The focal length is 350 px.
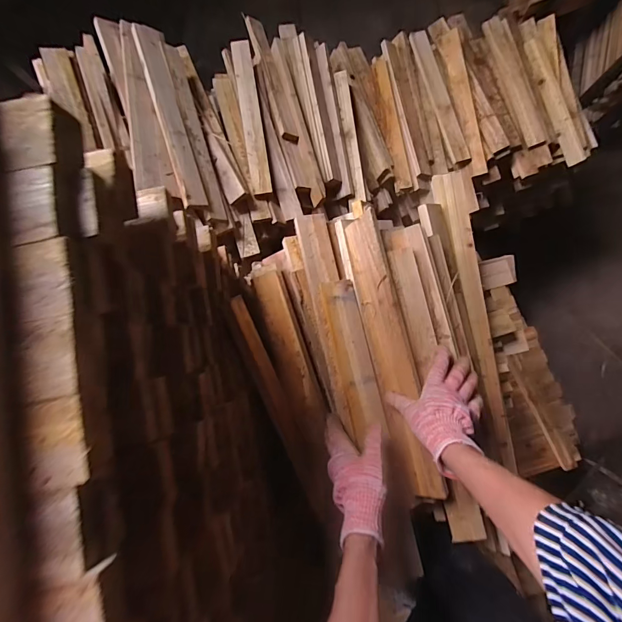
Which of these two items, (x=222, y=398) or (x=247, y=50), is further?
(x=247, y=50)

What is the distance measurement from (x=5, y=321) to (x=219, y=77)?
1.106m

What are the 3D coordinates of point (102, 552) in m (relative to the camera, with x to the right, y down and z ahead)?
(-0.131, 0.152, 0.222)

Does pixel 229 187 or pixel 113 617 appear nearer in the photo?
pixel 113 617

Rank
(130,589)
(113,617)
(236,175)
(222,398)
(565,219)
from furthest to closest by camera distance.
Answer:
(565,219) → (236,175) → (222,398) → (130,589) → (113,617)

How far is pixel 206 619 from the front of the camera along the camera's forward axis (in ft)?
1.001

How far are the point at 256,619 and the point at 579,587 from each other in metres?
0.322

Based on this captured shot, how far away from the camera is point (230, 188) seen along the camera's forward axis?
3.022 feet

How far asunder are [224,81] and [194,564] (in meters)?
1.190

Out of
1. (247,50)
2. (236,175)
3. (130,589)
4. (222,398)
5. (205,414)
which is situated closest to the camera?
(130,589)

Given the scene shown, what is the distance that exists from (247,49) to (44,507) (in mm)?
1223

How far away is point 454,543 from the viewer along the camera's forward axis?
56.6cm

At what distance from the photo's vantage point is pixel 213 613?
31.8cm

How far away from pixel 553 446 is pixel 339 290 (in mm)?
1397

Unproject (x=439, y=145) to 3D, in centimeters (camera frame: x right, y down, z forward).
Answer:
(42.9, -55.4, 117.8)

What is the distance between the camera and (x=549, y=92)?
126.7 cm

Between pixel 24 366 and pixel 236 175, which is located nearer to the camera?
pixel 24 366

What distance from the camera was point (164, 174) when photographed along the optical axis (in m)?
0.814

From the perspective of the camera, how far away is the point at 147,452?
0.280m

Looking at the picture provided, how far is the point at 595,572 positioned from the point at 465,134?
1242mm

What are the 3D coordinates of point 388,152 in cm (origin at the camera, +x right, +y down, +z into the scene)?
(25.3, -51.6, 115.0)

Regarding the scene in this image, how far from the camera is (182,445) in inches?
13.07

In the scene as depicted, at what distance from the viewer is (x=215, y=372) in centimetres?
46.3
